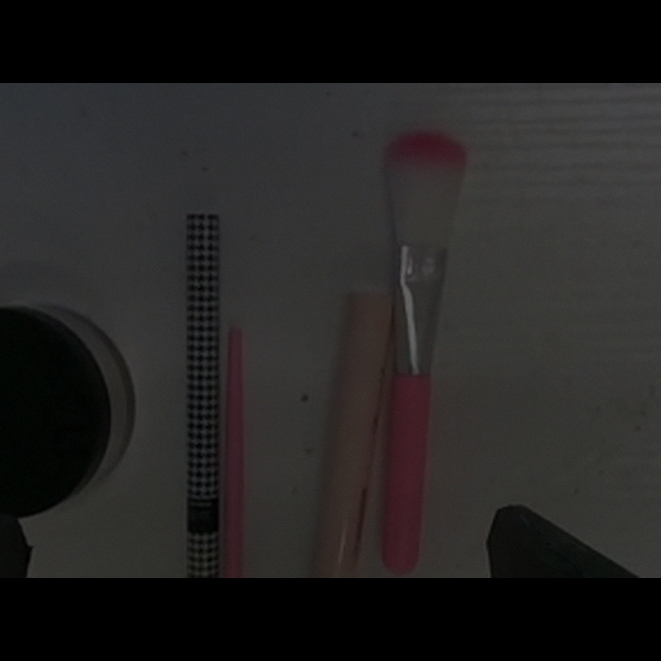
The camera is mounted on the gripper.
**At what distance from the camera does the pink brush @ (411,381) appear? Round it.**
26 cm

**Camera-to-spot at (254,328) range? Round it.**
27 cm

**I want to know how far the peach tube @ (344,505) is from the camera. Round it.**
26 cm

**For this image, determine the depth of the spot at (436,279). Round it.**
26 cm

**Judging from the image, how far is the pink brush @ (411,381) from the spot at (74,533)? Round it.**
12 cm

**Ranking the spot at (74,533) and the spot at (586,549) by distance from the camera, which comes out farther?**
the spot at (74,533)

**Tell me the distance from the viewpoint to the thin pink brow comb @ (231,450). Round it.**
27 cm

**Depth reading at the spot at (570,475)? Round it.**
25 cm

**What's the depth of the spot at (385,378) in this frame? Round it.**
26 cm

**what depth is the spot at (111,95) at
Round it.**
27 cm

